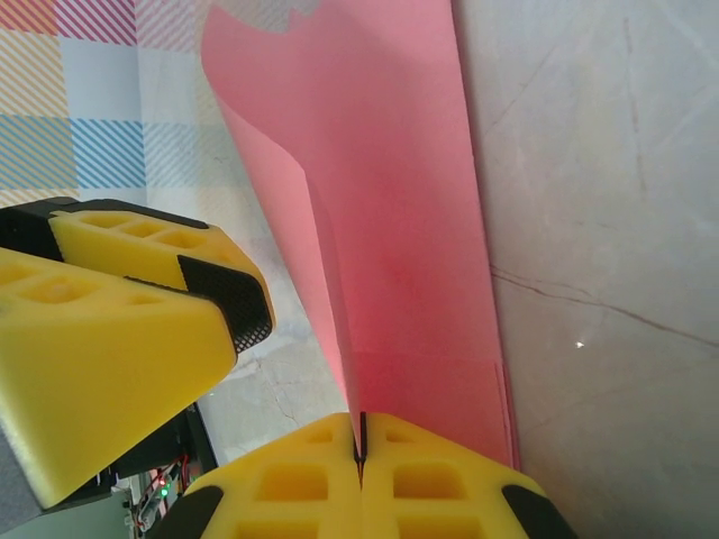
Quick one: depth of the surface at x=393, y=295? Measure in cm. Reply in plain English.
It's about 10.2 cm away.
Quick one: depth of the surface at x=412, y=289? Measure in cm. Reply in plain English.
It's about 9.6 cm away.
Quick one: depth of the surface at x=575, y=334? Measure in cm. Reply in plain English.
It's about 6.7 cm away.
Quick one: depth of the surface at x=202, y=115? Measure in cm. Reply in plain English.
It's about 25.3 cm away.
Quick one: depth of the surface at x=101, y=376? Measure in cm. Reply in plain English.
It's about 7.5 cm away.
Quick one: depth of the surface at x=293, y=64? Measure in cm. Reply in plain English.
It's about 12.6 cm away.
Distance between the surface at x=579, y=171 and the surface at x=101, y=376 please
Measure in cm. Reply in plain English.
That's roughly 8.3 cm.
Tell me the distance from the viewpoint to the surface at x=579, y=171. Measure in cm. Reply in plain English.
6.3 cm from the camera.
